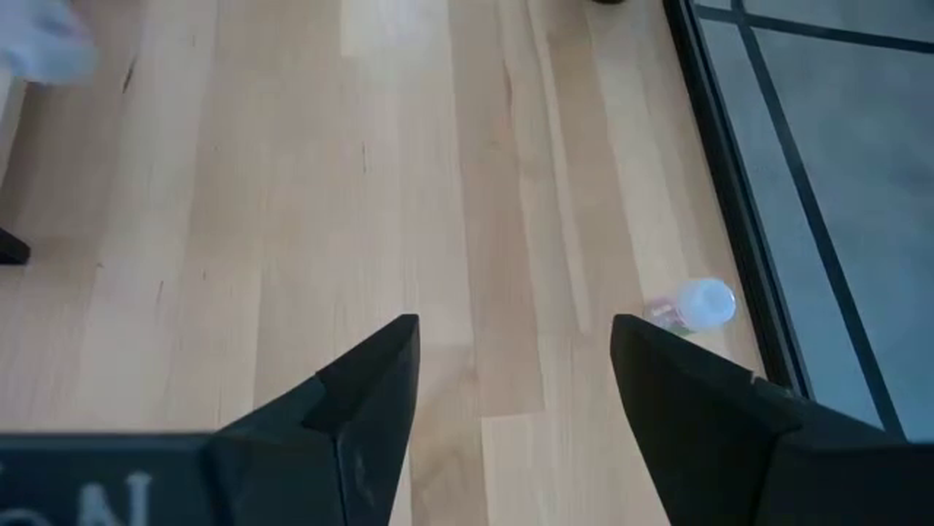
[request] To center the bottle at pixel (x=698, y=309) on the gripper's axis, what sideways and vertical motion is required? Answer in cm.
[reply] right 14.7, then down 8.9
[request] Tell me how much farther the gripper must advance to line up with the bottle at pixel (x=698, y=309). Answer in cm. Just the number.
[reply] 19.5
